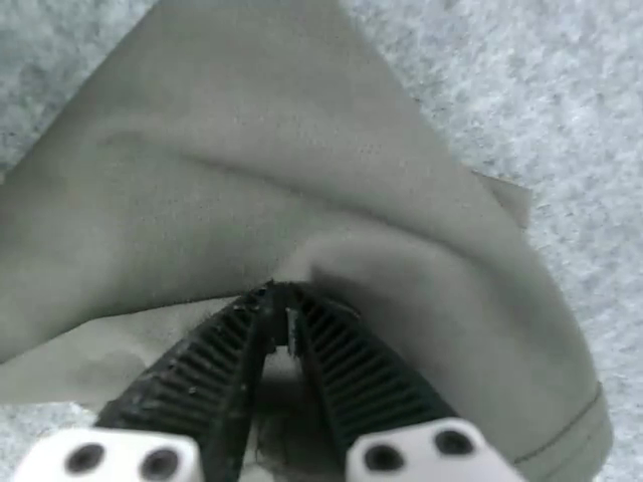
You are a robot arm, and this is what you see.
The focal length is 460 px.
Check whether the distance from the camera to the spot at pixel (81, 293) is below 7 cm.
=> Nope
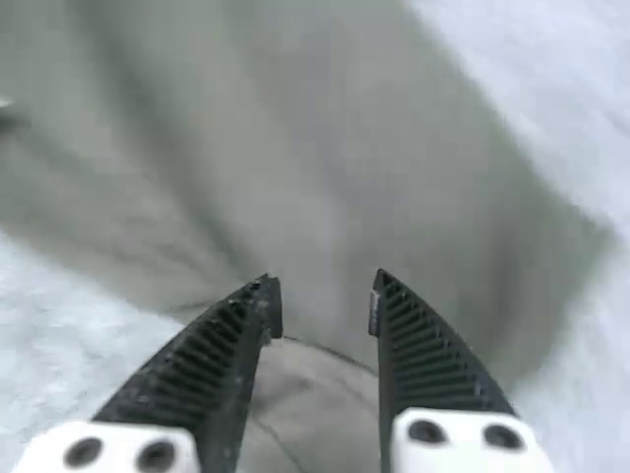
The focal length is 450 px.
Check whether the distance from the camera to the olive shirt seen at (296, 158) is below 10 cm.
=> Nope
